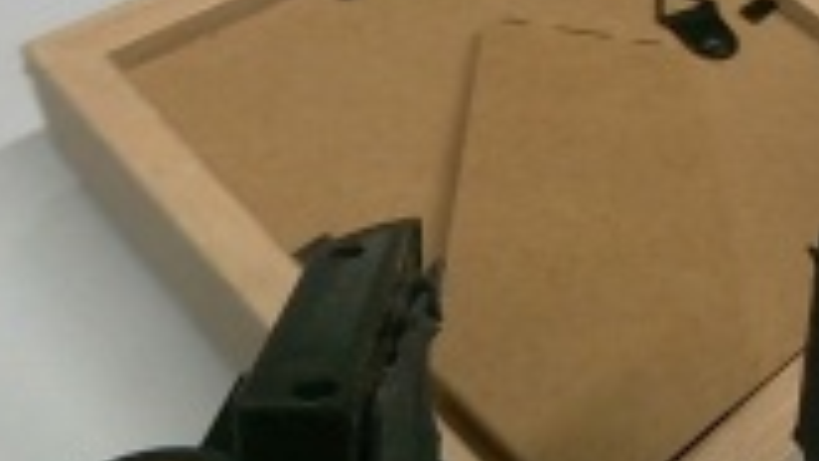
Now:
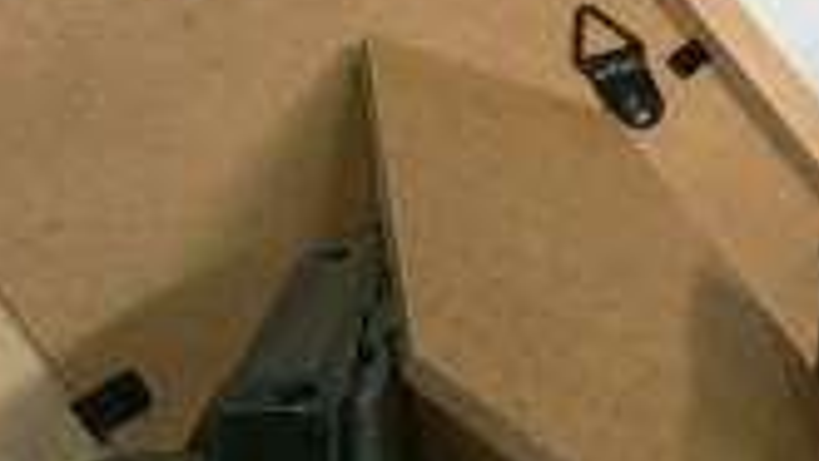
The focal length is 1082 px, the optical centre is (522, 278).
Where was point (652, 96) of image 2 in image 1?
[728, 37]
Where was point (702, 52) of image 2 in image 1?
[770, 2]
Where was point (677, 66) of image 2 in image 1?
[748, 15]
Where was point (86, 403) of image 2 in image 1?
[297, 258]
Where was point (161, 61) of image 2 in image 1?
[339, 53]
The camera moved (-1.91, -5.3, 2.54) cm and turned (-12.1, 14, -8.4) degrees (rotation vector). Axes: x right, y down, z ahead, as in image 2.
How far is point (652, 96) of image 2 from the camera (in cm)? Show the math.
In image 1: (728, 37)
Lens distortion: small
Corrected for the turn = (728, 37) rotated by (12.1, -14, 8.4) degrees = (518, -195)
Disparity in y = -195 - 96 = -291 px
Pixels from centre = -195 - 278 = -473 px
Depth = (focal length * move down - pixels from centre * move ahead) / disparity = (1082 * (-5.3) - (-473) * 2.54) / (-291) = (-5734.6 - (-1201.42)) / (-291) = -4533.18 / (-291) = 15.6 cm
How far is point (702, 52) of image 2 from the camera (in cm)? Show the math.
In image 1: (770, 2)
Lens distortion: small
Corrected for the turn = (770, 2) rotated by (12.1, -14, 8.4) degrees = (566, -223)
Disparity in y = -223 - 52 = -275 px
Pixels from centre = -223 - 278 = -501 px
Depth = (focal length * move down - pixels from centre * move ahead) / disparity = (1082 * (-5.3) - (-501) * 2.54) / (-275) = (-5734.6 - (-1272.54)) / (-275) = -4462.06 / (-275) = 16.2 cm
